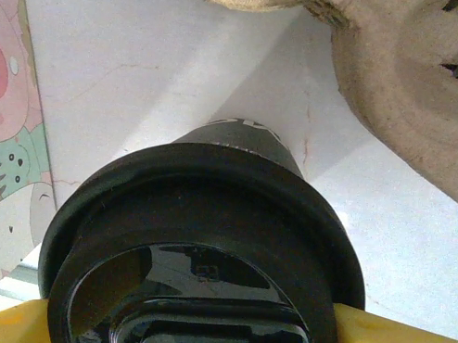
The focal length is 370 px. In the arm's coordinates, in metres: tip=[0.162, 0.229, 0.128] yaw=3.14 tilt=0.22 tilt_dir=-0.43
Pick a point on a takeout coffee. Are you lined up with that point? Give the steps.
Takeout coffee: pixel (199, 285)
Spot straight below the gripper: (189, 321)
Error right in the picture ≈ 0.004 m
Error up in the picture ≈ 0.018 m
Picture right, in the arm's axes = (cos(yaw), sin(yaw)) = (cos(3.14), sin(3.14)) = (-1.000, 0.002)
Picture up, in the arm's axes = (-sin(yaw), cos(yaw)) = (-0.002, -1.000)
Move = error right × picture right + error up × picture up = 0.004 × (-1.000, 0.002) + 0.018 × (-0.002, -1.000) = (-0.004, -0.018) m
New position = tip + move = (0.162, 0.229) + (-0.004, -0.018) = (0.158, 0.211) m
Length of the move = √((-0.004)² + (-0.018)²) = 0.018 m
Lined up (within 0.02 m)? 0.018 < 0.02, so yes
